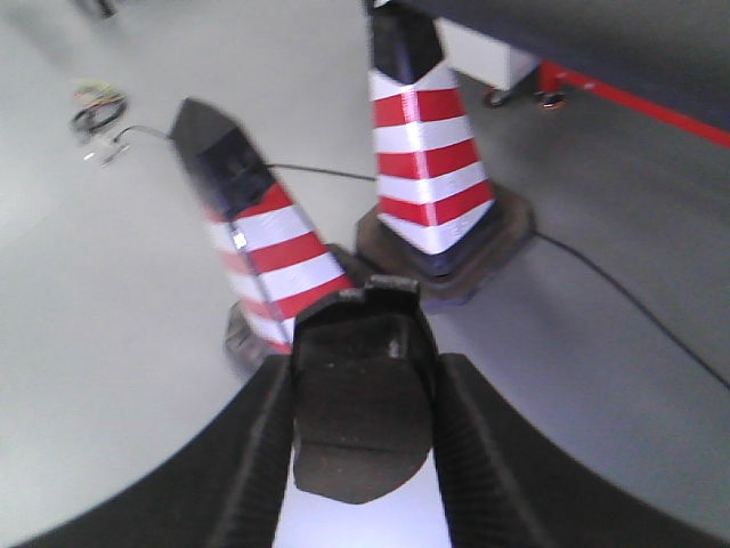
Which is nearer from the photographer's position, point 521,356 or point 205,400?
point 521,356

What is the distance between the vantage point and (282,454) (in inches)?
4.69

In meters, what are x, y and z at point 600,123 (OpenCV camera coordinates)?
(0.614, -0.343, 1.460)

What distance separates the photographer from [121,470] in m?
1.202

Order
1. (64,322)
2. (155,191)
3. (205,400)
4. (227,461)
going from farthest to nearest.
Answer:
1. (155,191)
2. (64,322)
3. (205,400)
4. (227,461)

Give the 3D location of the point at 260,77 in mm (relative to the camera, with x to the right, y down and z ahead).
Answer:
(-349, -618, 1943)

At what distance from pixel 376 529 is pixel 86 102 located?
5.868 ft

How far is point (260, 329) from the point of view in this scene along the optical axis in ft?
3.844

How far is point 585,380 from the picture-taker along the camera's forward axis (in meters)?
1.091

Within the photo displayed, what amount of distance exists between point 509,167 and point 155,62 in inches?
57.16

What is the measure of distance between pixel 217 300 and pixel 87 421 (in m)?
0.392

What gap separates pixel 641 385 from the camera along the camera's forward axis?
106.0 cm

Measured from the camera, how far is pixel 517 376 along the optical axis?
1.128 metres

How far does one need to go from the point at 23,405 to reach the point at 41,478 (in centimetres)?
21.4

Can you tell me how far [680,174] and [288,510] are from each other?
3.726ft

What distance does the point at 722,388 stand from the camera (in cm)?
102.4

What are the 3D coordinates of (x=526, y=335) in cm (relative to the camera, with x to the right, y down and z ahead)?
(34.2, 16.4, 117.7)

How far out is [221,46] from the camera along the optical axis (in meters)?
2.118

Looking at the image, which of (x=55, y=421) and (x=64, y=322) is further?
(x=64, y=322)

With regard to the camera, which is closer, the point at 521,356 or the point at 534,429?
the point at 534,429

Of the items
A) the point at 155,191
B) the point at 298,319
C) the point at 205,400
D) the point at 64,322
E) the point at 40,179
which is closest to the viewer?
the point at 298,319

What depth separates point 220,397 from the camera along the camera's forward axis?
125.7cm

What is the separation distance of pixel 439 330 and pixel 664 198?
0.597m
